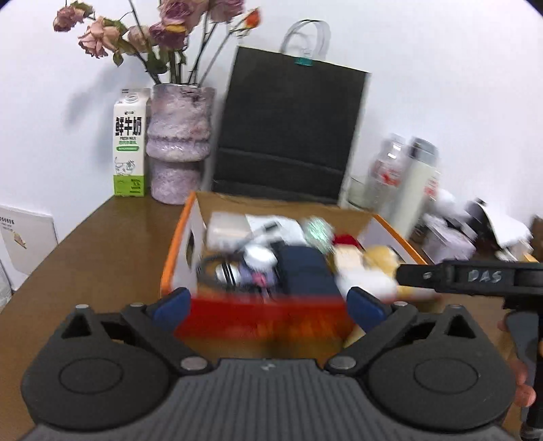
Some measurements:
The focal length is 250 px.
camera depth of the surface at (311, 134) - 17.2 in
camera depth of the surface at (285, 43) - 17.1 in
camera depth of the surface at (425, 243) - 19.8 in
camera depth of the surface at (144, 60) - 13.3 in
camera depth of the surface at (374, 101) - 19.7 in
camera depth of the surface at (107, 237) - 13.7 in
